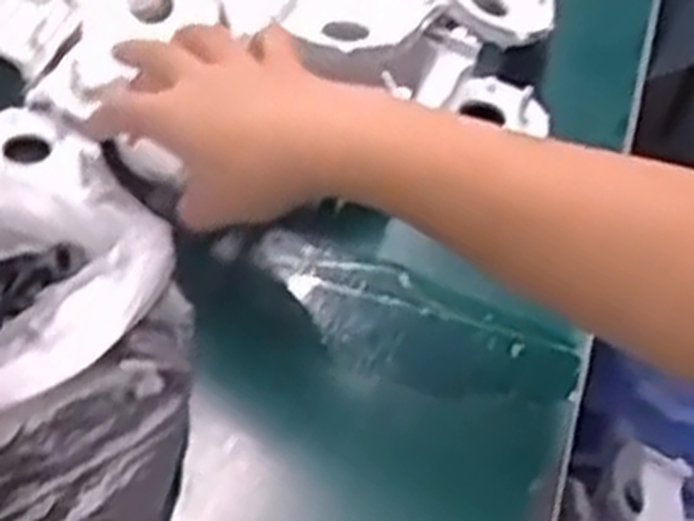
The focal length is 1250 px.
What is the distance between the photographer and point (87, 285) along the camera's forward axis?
1.566ft

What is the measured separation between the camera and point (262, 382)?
523 mm

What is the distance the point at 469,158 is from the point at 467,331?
0.105 m

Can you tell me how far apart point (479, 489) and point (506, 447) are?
24mm

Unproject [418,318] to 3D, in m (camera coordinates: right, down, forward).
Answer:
(0.030, 0.025, 0.545)

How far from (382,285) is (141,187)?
0.391ft

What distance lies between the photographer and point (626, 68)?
27.52 inches

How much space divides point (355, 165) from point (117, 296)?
0.102m

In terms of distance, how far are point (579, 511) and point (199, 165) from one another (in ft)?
1.224

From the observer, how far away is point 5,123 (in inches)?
23.15

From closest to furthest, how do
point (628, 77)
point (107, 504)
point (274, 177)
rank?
point (107, 504) → point (274, 177) → point (628, 77)

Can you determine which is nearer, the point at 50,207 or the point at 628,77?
the point at 50,207

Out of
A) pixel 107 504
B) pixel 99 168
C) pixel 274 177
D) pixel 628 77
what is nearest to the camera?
pixel 107 504

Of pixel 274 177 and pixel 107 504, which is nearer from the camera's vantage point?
pixel 107 504

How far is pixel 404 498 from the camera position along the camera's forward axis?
1.590ft

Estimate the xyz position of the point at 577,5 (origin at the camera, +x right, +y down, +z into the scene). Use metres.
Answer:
(0.124, -0.137, 0.708)

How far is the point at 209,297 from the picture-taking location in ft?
1.745

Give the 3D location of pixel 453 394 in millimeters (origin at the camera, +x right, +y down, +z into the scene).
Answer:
(44, 56, 526)

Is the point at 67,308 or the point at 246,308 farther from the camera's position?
the point at 246,308

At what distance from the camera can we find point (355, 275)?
0.561 m

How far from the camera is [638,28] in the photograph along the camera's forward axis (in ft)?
2.345

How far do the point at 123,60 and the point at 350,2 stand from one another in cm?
12.0

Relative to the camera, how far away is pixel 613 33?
2.321 feet
